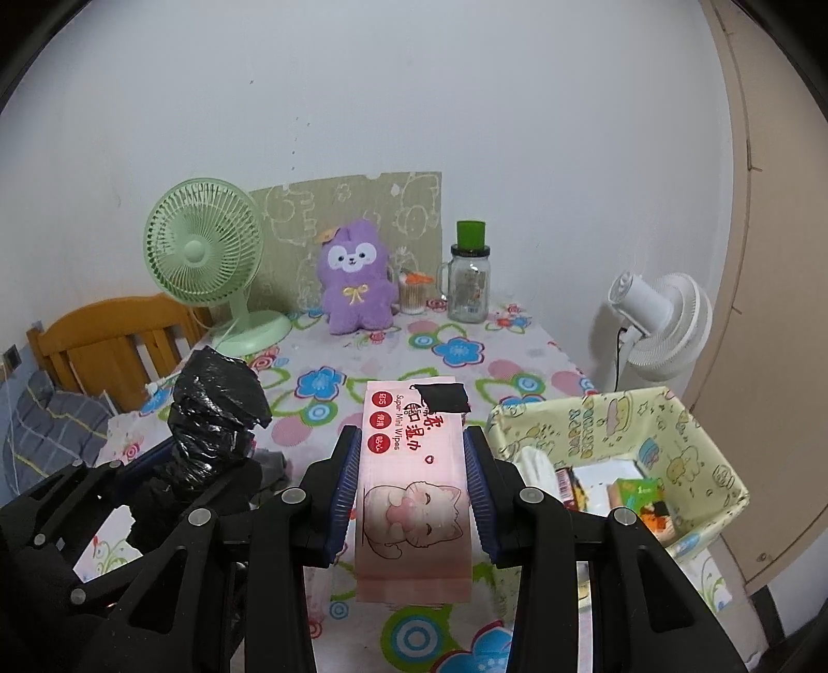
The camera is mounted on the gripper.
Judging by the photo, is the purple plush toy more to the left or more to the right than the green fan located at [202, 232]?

right

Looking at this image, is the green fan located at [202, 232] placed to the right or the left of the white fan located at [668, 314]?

left

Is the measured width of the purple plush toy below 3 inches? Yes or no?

no

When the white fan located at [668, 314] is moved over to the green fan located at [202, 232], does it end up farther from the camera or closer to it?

closer

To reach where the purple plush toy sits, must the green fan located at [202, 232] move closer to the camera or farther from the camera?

farther

